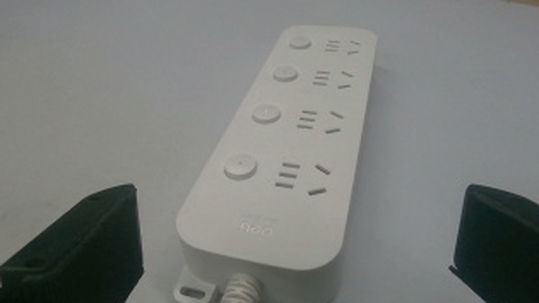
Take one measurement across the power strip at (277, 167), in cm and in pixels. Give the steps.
Real span ≈ 6.5 cm
Endpoints: (210, 157), (352, 179)
Span in the image = √((352 - 210)² + (179 - 157)²) = 144 px
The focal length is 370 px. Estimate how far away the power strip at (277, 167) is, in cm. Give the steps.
Depth = focal length × real span / span in the image = 370 × 6.5 / 144 = 16.7 cm
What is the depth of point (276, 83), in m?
0.218
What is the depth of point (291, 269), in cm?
13.1
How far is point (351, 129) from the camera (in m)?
0.183
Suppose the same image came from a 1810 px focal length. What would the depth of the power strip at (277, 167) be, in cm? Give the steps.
Depth = focal length × real span / span in the image = 1810 × 6.5 / 144 = 81.7 cm
